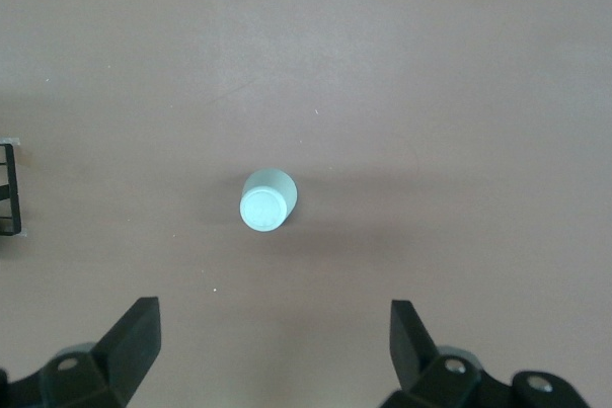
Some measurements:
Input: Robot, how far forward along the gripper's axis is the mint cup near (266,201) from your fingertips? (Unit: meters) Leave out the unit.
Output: 0.306
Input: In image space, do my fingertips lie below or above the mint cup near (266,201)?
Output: below
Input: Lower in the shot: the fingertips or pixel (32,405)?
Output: pixel (32,405)
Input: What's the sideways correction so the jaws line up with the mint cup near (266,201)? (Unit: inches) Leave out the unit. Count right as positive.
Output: -1.3
